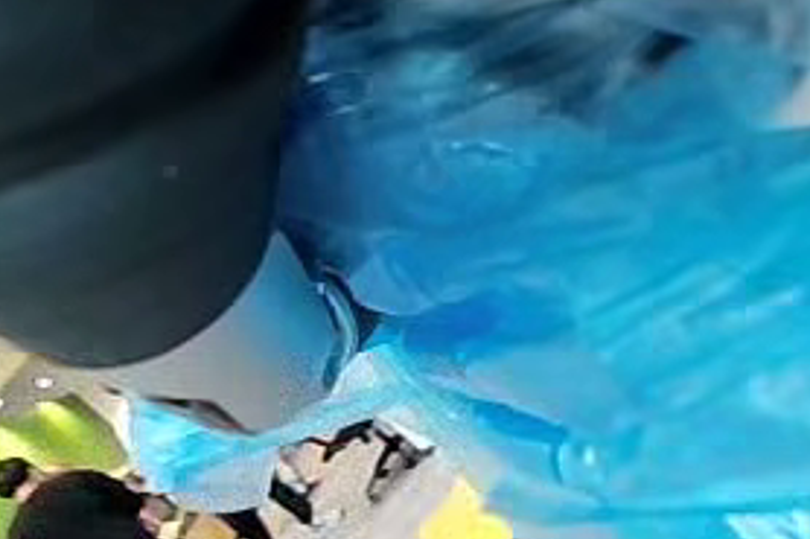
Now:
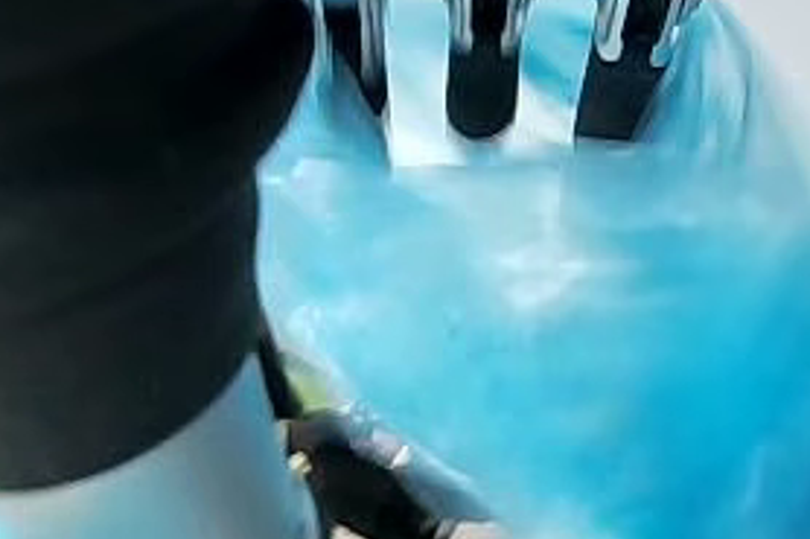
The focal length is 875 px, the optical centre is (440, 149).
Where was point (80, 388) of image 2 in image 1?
on the gripper
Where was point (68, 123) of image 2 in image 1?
on the gripper
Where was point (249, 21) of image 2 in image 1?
on the gripper
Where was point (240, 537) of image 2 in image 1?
on the gripper
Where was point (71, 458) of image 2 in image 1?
on the gripper
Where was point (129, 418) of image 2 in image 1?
on the gripper
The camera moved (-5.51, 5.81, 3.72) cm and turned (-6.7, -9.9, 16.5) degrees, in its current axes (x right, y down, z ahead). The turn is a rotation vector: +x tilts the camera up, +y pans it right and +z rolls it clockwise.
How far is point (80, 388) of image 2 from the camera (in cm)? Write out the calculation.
Same point in image 1: it moves with the camera, so can't triangulate
Depth by eye: about 8.1 cm
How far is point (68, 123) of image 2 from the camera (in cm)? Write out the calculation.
Same point in image 1: it moves with the camera, so can't triangulate
Depth by eye: about 6.0 cm
